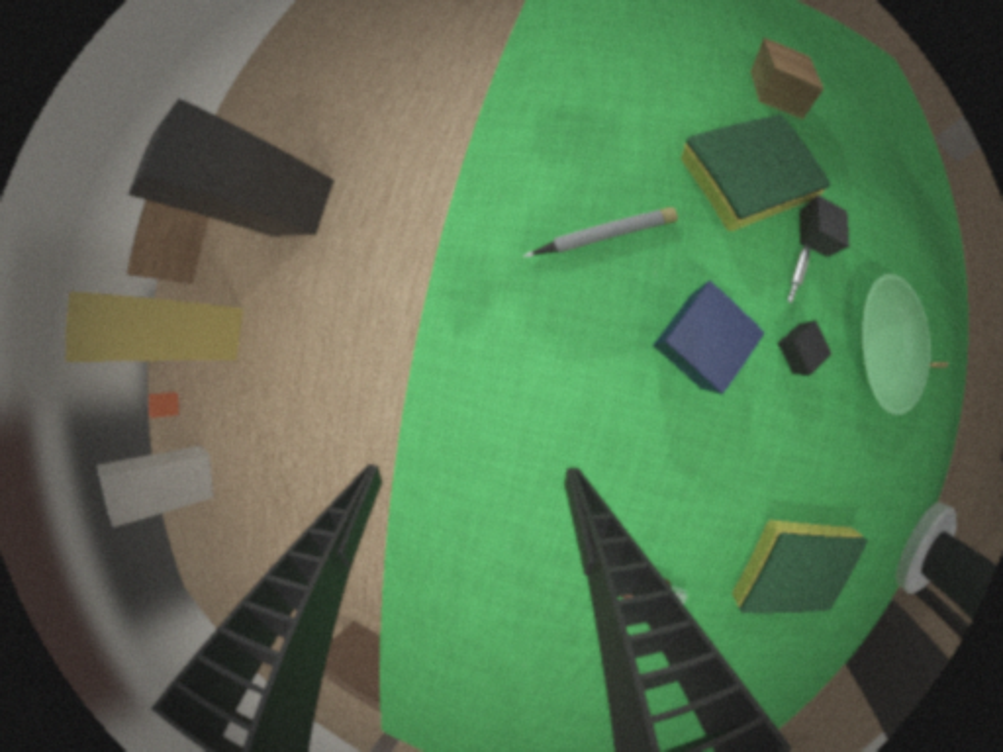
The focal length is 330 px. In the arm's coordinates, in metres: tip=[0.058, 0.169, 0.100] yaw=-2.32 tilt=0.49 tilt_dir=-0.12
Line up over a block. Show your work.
Block: at (710, 339)
Going straight down, the gripper lands at: (522, 433)
Offset right in the image ≈ 0.100 m
Offset up in the image ≈ 0.054 m
Image right, in the arm's axes = (cos(yaw), sin(yaw)) = (cos(-2.32), sin(-2.32)) = (-0.681, -0.732)
Image up, in the arm's axes = (-sin(yaw), cos(yaw)) = (0.732, -0.681)
Move = offset right · image right + offset up · image up = 0.100 · (-0.681, -0.732) + 0.054 · (0.732, -0.681) = (-0.029, -0.110) m
Target = tip + move = (0.058, 0.169) + (-0.029, -0.110) = (0.029, 0.059) m
Length of the move = √((-0.029)² + (-0.110)²) = 0.114 m
Lined up to begin with (within 0.02 m)? 0.114 ≥ 0.02, so no
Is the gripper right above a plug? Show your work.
Plug: at (800, 271)
Going straight down, the gripper lands at: (522, 433)
Offset right in the image ≈ 0.181 m
Offset up in the image ≈ 0.102 m
Image right, in the arm's axes = (cos(yaw), sin(yaw)) = (cos(-2.32), sin(-2.32)) = (-0.681, -0.732)
Image up, in the arm's axes = (-sin(yaw), cos(yaw)) = (0.732, -0.681)
Move = offset right · image right + offset up · image up = 0.181 · (-0.681, -0.732) + 0.102 · (0.732, -0.681) = (-0.049, -0.202) m
Target = tip + move = (0.058, 0.169) + (-0.049, -0.202) = (0.009, -0.033) m
Length of the move = √((-0.049)² + (-0.202)²) = 0.208 m
Lined up (within 0.02 m)? 0.208 ≥ 0.02, so no
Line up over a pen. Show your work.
Pen: at (608, 232)
Going straight down, the gripper lands at: (522, 433)
Offset right in the image ≈ 0.053 m
Offset up in the image ≈ 0.119 m
Image right, in the arm's axes = (cos(yaw), sin(yaw)) = (cos(-2.32), sin(-2.32)) = (-0.681, -0.732)
Image up, in the arm's axes = (-sin(yaw), cos(yaw)) = (0.732, -0.681)
Move = offset right · image right + offset up · image up = 0.053 · (-0.681, -0.732) + 0.119 · (0.732, -0.681) = (0.051, -0.120) m
Target = tip + move = (0.058, 0.169) + (0.051, -0.120) = (0.109, 0.049) m
Length of the move = √(0.051² + (-0.120)²) = 0.130 m
Lined up to begin with (within 0.02 m)? 0.130 ≥ 0.02, so no
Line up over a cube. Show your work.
Cube: at (804, 347)
Going straight down, the gripper lands at: (522, 433)
Offset right in the image ≈ 0.168 m
Offset up in the image ≈ 0.054 m
Image right, in the arm's axes = (cos(yaw), sin(yaw)) = (cos(-2.32), sin(-2.32)) = (-0.681, -0.732)
Image up, in the arm's axes = (-sin(yaw), cos(yaw)) = (0.732, -0.681)
Move = offset right · image right + offset up · image up = 0.168 · (-0.681, -0.732) + 0.054 · (0.732, -0.681) = (-0.075, -0.160) m
Target = tip + move = (0.058, 0.169) + (-0.075, -0.160) = (-0.017, 0.009) m
Length of the move = √((-0.075)² + (-0.160)²) = 0.177 m
Lined up to begin with (within 0.02 m)? 0.177 ≥ 0.02, so no
